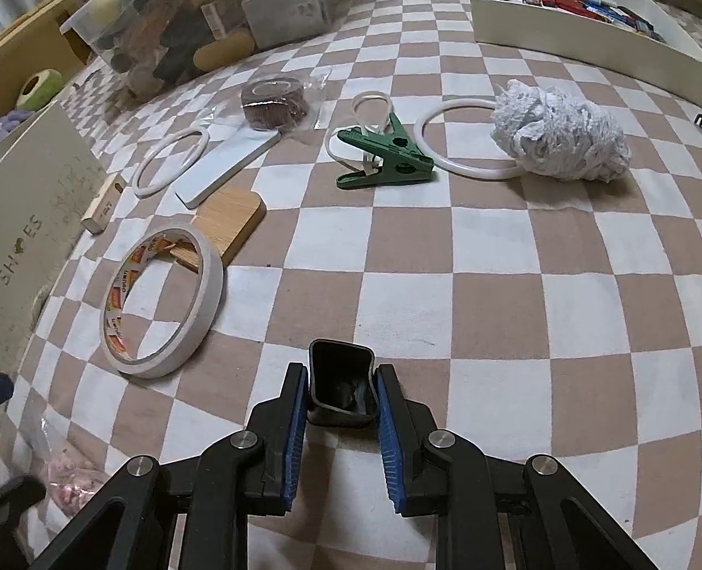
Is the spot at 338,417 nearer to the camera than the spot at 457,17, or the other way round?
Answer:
the spot at 338,417
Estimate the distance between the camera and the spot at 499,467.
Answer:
2.8 inches
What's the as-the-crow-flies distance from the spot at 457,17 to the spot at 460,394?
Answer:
16.1 inches
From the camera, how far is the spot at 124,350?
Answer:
6.4 inches
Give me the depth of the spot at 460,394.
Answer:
4.6 inches
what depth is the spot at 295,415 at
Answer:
3.6 inches
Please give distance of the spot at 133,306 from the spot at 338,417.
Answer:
5.8 inches
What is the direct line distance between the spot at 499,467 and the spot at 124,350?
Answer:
7.4 inches
